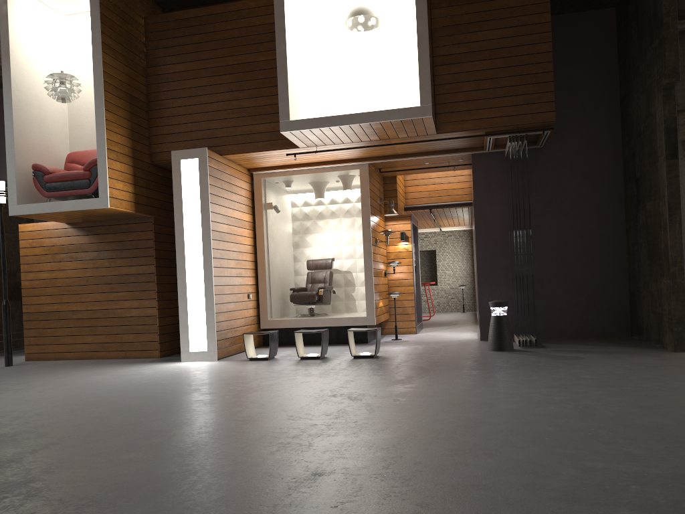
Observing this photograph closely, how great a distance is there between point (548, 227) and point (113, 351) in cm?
719

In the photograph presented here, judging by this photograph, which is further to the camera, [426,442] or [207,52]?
[207,52]

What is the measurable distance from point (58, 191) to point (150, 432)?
5.54m

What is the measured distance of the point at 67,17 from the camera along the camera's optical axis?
31.5 ft

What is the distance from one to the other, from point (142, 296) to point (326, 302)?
3231mm

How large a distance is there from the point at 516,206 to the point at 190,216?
466cm

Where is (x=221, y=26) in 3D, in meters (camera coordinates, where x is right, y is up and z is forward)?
(-1.83, 3.95, 9.00)

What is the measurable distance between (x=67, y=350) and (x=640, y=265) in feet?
29.2

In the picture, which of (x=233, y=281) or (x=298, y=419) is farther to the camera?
(x=233, y=281)

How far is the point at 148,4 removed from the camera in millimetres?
9428

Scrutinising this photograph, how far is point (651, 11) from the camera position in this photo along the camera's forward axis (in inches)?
291

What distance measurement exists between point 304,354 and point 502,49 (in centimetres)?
503

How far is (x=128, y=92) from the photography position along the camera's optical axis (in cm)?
876

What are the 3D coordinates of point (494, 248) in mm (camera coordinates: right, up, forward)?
(2440, 612, 9541)

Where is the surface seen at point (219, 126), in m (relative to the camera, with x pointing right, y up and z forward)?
(-1.87, 2.43, 9.02)

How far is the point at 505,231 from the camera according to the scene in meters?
9.50

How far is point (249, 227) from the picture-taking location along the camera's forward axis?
33.0 feet

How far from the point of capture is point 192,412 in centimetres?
493

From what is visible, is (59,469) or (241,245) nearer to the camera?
(59,469)

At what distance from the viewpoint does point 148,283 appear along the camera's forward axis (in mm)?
9309

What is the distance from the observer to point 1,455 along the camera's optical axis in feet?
12.6

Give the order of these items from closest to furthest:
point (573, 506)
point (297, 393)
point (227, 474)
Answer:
1. point (573, 506)
2. point (227, 474)
3. point (297, 393)

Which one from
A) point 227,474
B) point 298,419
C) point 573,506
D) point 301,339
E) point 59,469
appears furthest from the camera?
point 301,339
